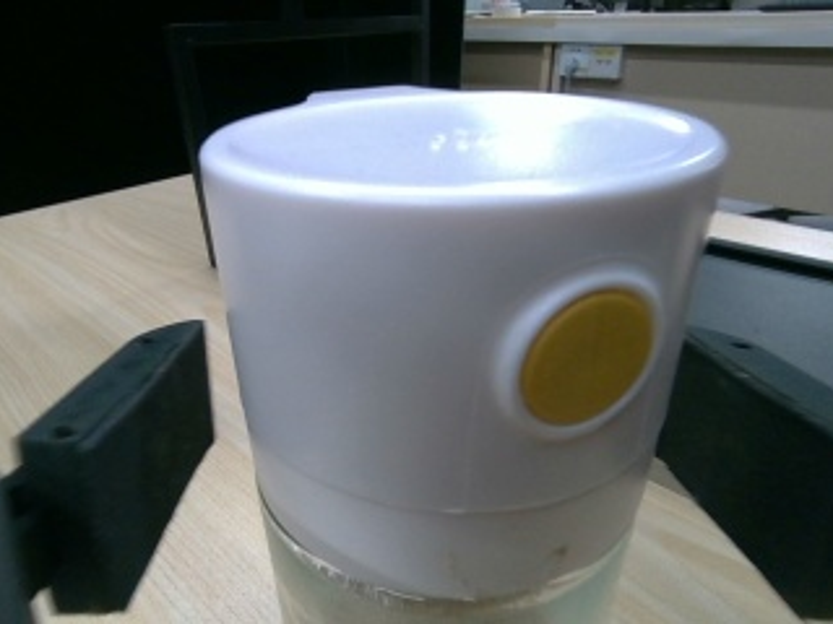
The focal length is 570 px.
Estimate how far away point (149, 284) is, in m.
0.352
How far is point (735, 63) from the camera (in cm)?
129.6
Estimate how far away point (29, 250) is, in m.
0.410
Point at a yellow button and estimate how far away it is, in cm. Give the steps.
Pixel: (589, 352)
Endpoints: (532, 412), (644, 299)
Apparent size = √((644 - 532)² + (412 - 299)²) = 159 px
True size ≈ 1.4 cm
Depth = focal length · true size / apparent size = 570 · 1.4 / 159 = 5.0 cm
